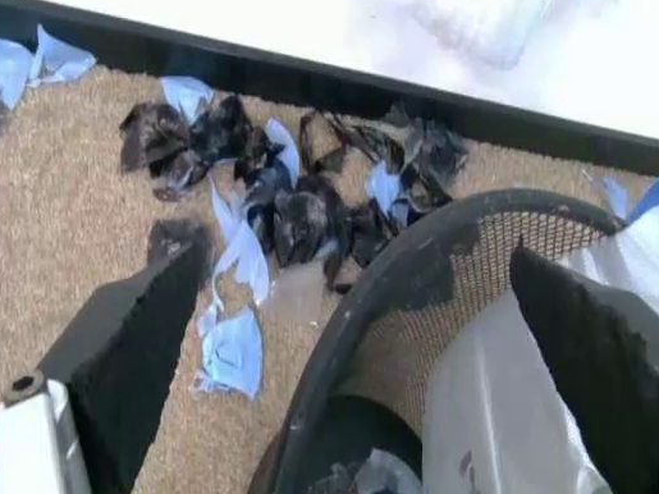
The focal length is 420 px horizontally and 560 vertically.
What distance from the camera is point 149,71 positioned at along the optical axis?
1.400 ft

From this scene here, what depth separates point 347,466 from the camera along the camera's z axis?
14.89 inches

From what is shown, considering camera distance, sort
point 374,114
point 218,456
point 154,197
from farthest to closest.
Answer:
1. point 374,114
2. point 154,197
3. point 218,456

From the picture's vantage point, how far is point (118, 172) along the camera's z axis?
398mm

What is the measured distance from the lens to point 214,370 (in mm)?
365

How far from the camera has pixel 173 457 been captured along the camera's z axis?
0.34 metres

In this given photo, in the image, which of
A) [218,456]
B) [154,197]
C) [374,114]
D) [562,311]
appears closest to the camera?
[562,311]

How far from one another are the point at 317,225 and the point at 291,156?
63mm

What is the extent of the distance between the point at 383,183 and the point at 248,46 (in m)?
0.18

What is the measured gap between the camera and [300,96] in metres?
0.46

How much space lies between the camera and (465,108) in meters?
0.49

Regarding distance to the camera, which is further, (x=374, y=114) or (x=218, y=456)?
(x=374, y=114)

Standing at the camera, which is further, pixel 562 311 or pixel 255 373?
pixel 255 373

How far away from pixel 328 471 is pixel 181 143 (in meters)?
0.28

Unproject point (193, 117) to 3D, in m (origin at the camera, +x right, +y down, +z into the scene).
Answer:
(-0.140, -0.100, 0.427)

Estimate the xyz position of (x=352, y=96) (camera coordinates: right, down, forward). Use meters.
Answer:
(0.026, -0.125, 0.466)

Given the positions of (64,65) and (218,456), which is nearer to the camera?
(218,456)

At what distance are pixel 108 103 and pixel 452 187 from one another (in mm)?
386

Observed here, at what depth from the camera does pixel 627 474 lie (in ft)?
0.28

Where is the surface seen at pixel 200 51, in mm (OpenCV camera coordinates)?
(-129, -146, 415)

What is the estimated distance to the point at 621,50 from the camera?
0.44 m

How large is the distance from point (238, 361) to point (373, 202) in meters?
0.19

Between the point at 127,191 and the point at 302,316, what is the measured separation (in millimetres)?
192
